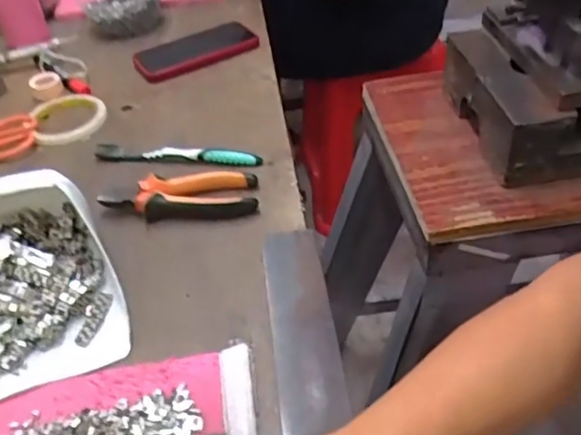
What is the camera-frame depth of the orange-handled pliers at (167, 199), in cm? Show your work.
Edge pixels: (102, 204), (256, 198)
Actual span across the view: about 15.2 cm
Apparent span = sqrt((256 - 102)^2 + (204 - 198)^2) = 154 px
Focal length: about 590 px
Distance = focal length * actual span / apparent span = 590 * 15.2 / 154 = 58.2 cm
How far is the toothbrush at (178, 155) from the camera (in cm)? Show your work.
Edge pixels: (95, 151), (262, 158)
Actual span across the view: about 18.1 cm
Apparent span = sqrt((262 - 95)^2 + (158 - 151)^2) = 167 px
Distance = focal length * actual span / apparent span = 590 * 18.1 / 167 = 63.9 cm
